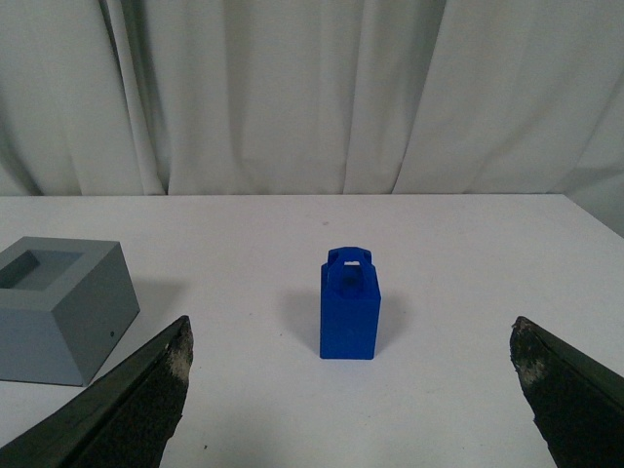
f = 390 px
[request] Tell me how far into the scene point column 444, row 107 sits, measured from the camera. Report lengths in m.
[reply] 0.501 metres.
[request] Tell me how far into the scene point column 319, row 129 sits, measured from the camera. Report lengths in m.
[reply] 0.537 metres.
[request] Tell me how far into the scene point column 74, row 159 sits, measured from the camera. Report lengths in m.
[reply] 0.563 metres.
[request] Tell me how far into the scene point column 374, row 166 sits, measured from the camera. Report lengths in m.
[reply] 0.568 metres.
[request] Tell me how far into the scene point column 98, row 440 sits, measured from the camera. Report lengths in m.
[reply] 0.062 metres.
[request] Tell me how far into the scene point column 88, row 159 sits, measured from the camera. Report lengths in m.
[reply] 0.563 metres.
